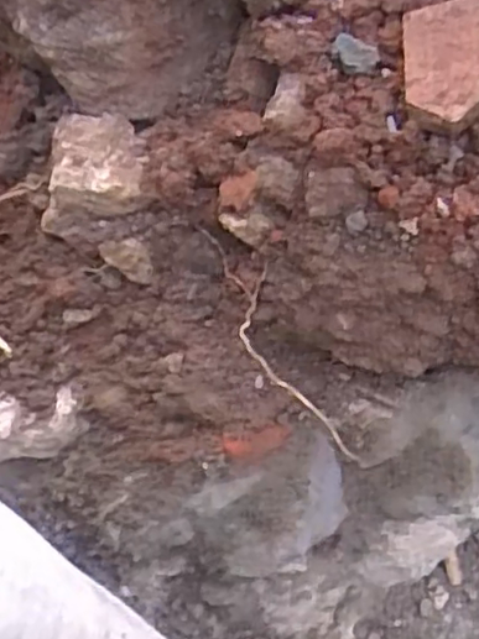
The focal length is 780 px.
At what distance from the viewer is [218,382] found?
11.65 inches

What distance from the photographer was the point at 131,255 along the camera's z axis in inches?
11.89

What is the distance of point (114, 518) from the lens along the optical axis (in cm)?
31.3

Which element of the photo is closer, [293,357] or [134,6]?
[134,6]

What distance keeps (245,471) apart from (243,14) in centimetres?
18.2

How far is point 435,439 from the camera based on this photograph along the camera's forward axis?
0.32m

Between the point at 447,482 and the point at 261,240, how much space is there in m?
0.13

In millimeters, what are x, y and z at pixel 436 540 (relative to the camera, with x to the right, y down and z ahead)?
(89, 99, 346)

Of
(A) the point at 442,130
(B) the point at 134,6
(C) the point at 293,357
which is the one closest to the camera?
(A) the point at 442,130

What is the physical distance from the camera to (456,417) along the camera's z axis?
324 mm

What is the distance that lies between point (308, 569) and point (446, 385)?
0.342 feet

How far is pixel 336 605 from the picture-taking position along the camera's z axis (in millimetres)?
367

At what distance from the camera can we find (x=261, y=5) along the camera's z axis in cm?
28.8

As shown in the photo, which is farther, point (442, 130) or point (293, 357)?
point (293, 357)

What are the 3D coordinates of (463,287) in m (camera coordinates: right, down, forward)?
(0.077, -0.011, 0.261)

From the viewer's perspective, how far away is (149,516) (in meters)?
0.31

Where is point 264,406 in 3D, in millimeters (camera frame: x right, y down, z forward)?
(10, 33, 299)

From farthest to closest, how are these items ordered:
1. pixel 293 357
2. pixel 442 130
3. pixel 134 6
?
pixel 293 357
pixel 134 6
pixel 442 130

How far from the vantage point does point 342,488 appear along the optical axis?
1.103 ft

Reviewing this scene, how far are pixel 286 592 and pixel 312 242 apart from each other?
0.17 metres

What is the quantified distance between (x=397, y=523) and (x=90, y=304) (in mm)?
161

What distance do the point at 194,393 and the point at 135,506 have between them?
0.178 feet
